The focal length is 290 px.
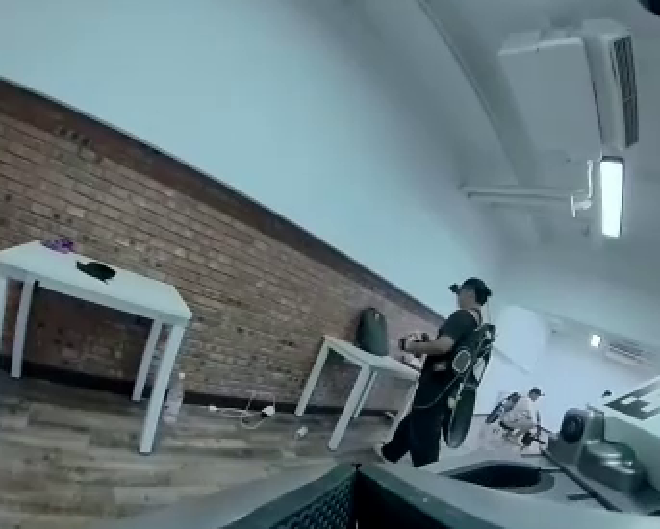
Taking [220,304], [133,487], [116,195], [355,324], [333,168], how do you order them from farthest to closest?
[355,324]
[333,168]
[220,304]
[116,195]
[133,487]

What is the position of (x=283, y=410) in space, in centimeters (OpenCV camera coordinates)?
(-41.4, 123.5, 226.5)

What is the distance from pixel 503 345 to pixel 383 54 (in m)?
4.350

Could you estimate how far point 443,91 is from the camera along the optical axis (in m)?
2.427

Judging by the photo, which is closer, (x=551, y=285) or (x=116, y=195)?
(x=116, y=195)

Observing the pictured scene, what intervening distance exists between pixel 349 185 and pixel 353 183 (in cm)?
3.9

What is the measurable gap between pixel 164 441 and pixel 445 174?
3225 millimetres

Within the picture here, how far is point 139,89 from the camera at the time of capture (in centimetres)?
131.3

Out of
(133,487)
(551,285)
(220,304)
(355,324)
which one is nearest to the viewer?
(133,487)

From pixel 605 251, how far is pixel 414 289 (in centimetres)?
288.0

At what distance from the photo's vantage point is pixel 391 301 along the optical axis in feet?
9.479

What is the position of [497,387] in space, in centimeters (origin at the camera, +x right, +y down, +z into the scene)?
(338.1, 238.6, 492.9)

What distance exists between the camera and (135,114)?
4.354ft

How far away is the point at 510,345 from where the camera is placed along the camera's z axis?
433.3 cm

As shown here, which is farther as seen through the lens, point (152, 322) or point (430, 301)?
point (430, 301)

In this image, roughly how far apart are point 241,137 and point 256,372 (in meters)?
1.618

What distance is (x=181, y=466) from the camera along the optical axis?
3.773ft

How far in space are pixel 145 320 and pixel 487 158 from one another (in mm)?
3501

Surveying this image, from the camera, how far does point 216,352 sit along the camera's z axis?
6.196 feet

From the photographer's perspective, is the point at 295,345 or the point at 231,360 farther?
the point at 295,345

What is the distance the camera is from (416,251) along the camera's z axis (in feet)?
9.131

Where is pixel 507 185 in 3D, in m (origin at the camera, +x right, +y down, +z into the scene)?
(1.915, -0.936, 2.912)

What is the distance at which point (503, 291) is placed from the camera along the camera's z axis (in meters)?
4.002
